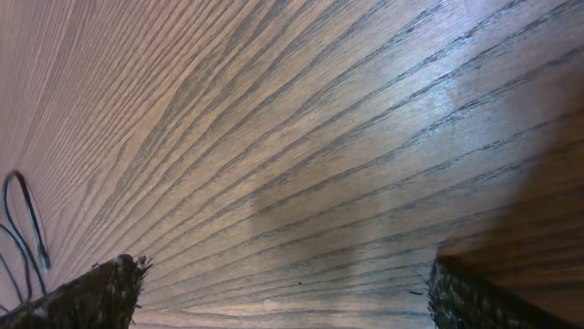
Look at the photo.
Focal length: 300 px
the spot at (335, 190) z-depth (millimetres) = 113
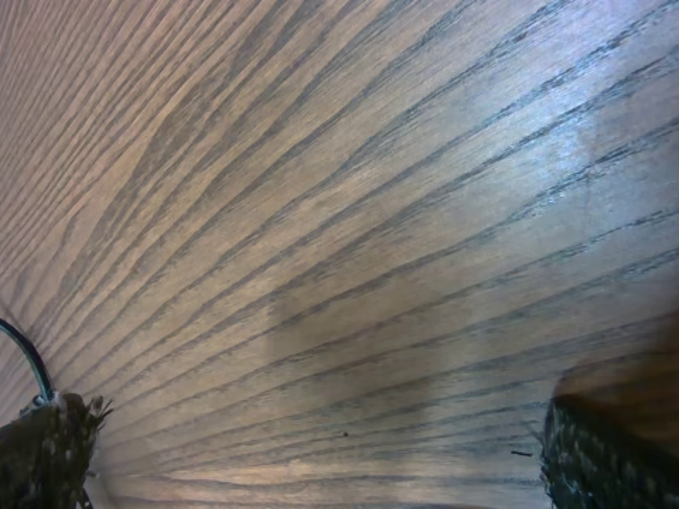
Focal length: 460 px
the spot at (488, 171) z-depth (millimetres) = 95
